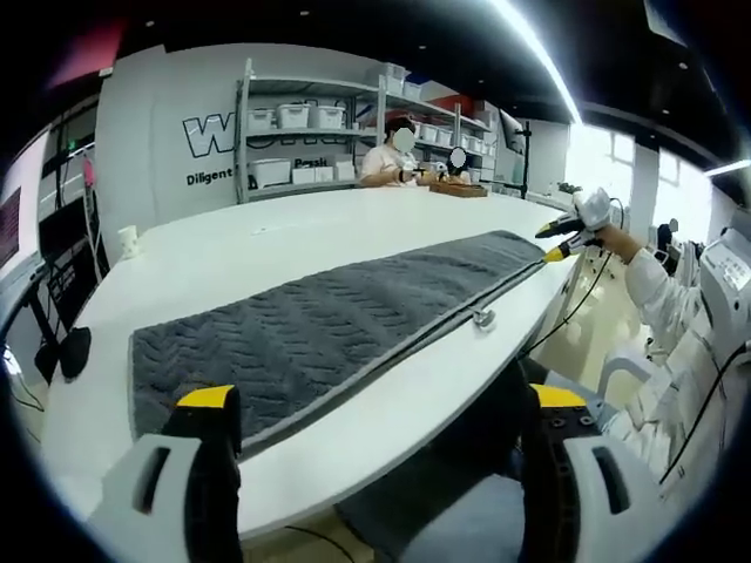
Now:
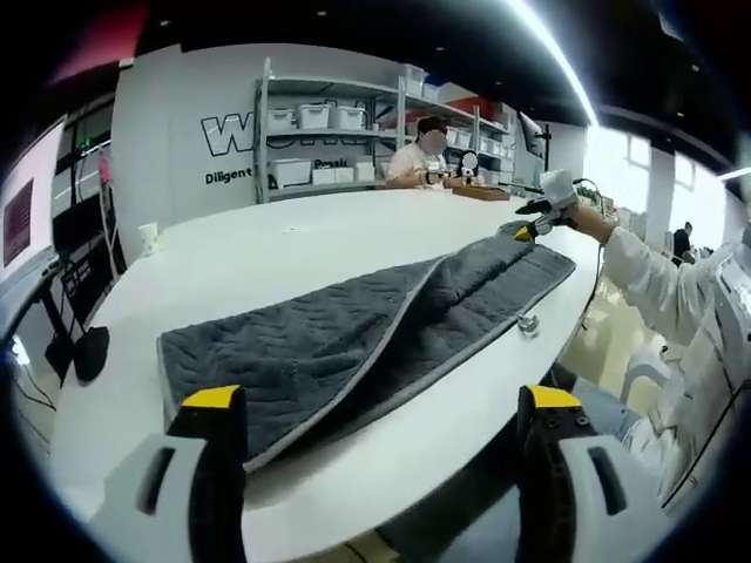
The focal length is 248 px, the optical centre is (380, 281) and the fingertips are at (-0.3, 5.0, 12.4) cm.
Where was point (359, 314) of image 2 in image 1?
[311, 310]
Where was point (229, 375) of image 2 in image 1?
[188, 367]
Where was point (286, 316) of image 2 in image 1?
[243, 313]
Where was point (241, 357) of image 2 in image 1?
[200, 351]
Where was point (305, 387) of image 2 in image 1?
[254, 377]
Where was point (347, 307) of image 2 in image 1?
[301, 304]
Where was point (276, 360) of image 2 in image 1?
[231, 353]
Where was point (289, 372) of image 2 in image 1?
[240, 364]
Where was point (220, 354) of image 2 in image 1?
[182, 349]
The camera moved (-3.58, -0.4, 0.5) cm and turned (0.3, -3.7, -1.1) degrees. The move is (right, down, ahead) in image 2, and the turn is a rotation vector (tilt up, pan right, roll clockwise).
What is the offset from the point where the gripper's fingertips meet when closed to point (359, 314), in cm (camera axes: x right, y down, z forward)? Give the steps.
Same point in image 1: (311, 310)
Lens distortion: small
Corrected for the turn = (311, 310) rotated by (-0.3, 3.7, 1.1) degrees = (327, 310)
Parallax in x = 327 - 359 = -32 px
Pixels from centre = 327 - 380 = -53 px
Depth = (focal length * move right - pixels from centre * move ahead) / parallax = (248 * (-3.58) - (-53) * 0.5) / (-32) = (-887.84 - (-26.5)) / (-32) = -861.34 / (-32) = 26.9 cm
Right of the camera = (x - centre x) * depth / focal length = (359 - 380) * 26.9 / 248 = -2.3 cm
Down from the camera = (y - centre y) * depth / focal length = (314 - 281) * 26.9 / 248 = 3.6 cm
From the fingertips = (right, down, depth) - fingertips = (-2.3, 3.6, 26.9) - (-0.3, 5.0, 12.4) = (-2.0, -1.4, 14.5) cm
Is that point where the fingertips would close? no
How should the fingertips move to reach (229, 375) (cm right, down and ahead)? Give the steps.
Same point in image 1: (188, 367)
Lens distortion: too large to triangulate
Estimated depth ~ 16.7 cm
Right of the camera ~ -12.5 cm
Down from the camera ~ 7.8 cm
From the fingertips = (right, down, depth) - fingertips = (-12.5, 7.8, 16.7) - (-0.3, 5.0, 12.4) = (-12.2, 2.8, 4.3) cm
Is that point where the fingertips would close? no
